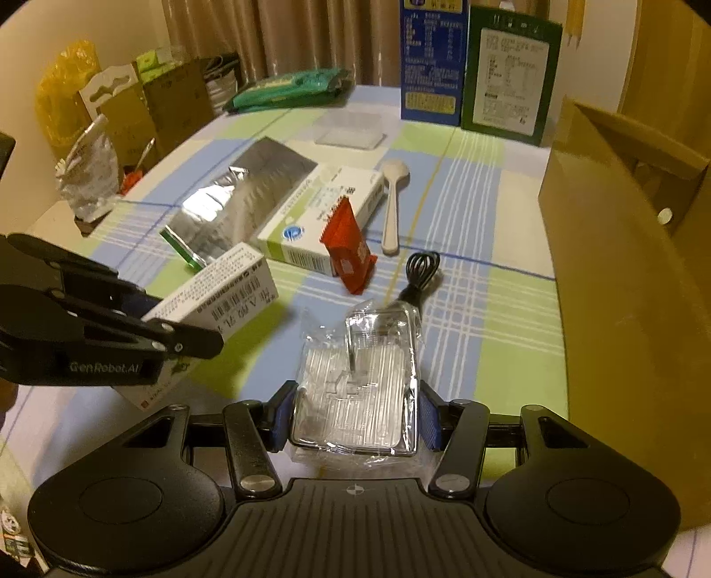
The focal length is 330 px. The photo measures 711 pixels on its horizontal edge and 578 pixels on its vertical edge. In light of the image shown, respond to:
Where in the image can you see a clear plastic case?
(360, 378)

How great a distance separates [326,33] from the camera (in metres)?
1.065

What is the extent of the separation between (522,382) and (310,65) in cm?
155.5

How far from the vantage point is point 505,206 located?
0.312m

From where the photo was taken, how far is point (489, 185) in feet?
1.104

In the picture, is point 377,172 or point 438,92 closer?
point 377,172

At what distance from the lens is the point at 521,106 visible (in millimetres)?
359

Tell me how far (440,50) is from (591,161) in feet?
0.989

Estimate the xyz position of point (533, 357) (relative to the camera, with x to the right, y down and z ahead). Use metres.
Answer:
(0.128, 0.035, 0.211)

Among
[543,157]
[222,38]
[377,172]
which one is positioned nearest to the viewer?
[377,172]

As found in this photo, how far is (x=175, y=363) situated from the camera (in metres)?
0.174

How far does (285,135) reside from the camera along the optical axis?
0.440m

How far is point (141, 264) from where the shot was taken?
0.298 m

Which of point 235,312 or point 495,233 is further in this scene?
point 495,233

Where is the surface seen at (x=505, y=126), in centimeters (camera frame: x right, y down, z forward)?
(21.8, -26.1, 39.4)

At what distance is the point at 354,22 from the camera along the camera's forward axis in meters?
0.973

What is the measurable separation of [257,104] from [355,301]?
482 millimetres

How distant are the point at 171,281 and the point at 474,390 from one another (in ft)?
0.889
